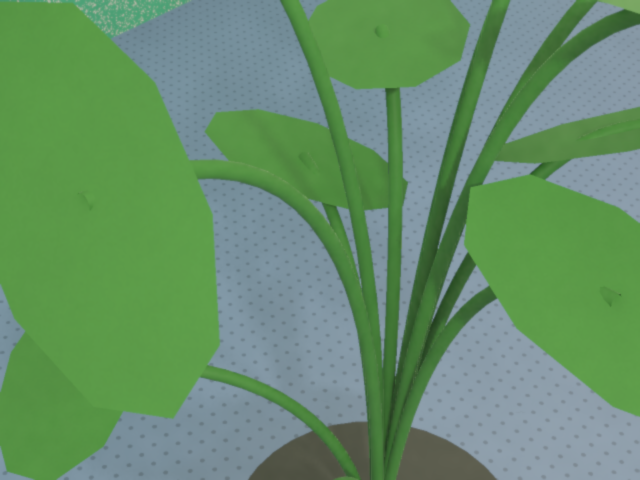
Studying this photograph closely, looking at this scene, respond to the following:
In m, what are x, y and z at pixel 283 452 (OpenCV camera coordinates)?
(-0.014, 0.079, 0.387)

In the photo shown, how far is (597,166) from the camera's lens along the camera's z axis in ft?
2.303

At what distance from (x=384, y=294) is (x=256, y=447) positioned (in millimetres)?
132

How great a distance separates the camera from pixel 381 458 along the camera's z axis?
0.328m

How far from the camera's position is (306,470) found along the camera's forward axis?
0.381m

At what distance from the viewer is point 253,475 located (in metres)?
0.378

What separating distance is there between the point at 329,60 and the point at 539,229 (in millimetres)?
76

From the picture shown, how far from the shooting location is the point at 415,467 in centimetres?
38.3

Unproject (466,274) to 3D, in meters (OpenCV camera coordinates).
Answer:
(0.041, 0.010, 0.289)

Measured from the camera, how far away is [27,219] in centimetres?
18.9

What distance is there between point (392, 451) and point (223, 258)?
0.306m

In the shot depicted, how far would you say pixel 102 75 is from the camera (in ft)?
0.608

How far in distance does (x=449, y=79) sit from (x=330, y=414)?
34.9cm

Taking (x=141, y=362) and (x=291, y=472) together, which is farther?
(x=291, y=472)

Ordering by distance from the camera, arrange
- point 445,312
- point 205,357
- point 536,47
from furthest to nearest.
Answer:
1. point 536,47
2. point 445,312
3. point 205,357

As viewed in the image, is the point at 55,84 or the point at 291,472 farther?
the point at 291,472

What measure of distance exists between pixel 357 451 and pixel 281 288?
21.8 cm

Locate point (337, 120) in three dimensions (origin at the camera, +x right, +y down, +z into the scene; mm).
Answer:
(4, -29, 250)

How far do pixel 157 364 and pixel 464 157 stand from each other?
54.6 cm

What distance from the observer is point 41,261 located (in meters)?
0.188

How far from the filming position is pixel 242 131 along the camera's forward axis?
35.8cm

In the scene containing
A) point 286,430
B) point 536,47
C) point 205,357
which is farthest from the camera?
point 536,47

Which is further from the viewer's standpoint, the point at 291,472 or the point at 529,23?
the point at 529,23
